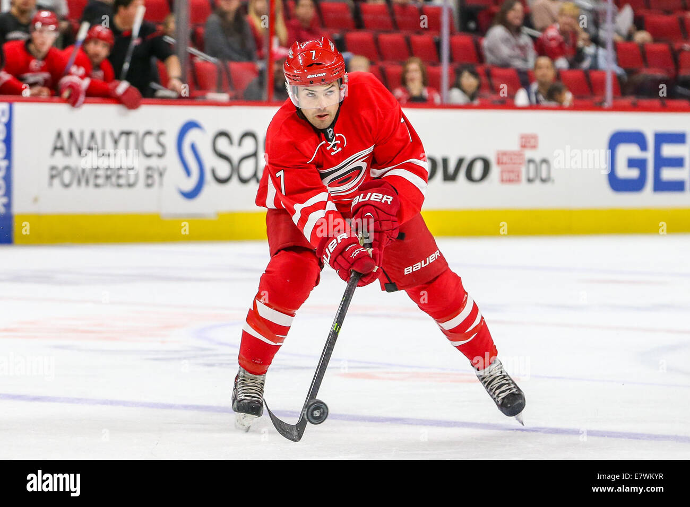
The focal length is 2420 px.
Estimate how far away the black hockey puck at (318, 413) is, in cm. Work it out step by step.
Edge pixels: (316, 399), (316, 425)
Physical span: about 6.5 cm
Span in pixels = 425 - 399 = 26 px
Depth = focal length * physical span / span in pixels = 2420 * 6.5 / 26 = 605.0 cm
